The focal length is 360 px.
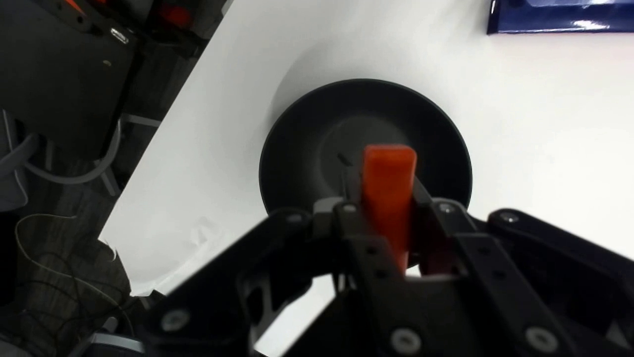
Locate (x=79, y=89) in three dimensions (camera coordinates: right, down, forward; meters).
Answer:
(-0.275, -0.104, 0.419)

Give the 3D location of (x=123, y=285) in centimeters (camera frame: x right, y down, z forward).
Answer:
(-83.2, 44.8, 154.9)

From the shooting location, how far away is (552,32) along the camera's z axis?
0.29m

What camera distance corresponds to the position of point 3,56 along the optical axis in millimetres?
429

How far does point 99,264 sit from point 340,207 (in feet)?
5.74

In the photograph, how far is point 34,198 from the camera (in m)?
1.55

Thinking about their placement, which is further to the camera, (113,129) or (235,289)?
(113,129)

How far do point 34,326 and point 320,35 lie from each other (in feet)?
7.07

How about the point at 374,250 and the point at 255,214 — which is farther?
the point at 255,214

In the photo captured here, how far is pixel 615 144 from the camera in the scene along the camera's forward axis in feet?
1.01

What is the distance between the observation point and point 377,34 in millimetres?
324

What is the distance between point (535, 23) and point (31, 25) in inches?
19.99

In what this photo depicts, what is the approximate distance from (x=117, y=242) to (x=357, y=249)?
386 mm

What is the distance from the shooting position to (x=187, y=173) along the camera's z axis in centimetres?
38.5

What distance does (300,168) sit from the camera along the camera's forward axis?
336mm

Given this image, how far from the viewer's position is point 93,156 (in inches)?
17.48

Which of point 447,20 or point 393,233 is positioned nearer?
point 393,233

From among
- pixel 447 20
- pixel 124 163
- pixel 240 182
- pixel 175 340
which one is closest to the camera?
pixel 175 340

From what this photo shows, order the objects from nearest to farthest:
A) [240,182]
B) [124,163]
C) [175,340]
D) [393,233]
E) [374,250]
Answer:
[175,340] < [374,250] < [393,233] < [240,182] < [124,163]

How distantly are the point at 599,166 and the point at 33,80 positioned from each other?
0.60 metres

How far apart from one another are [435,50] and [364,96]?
77 millimetres

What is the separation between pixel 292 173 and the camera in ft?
1.09

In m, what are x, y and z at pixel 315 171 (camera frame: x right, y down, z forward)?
(-0.003, -0.008, 0.342)
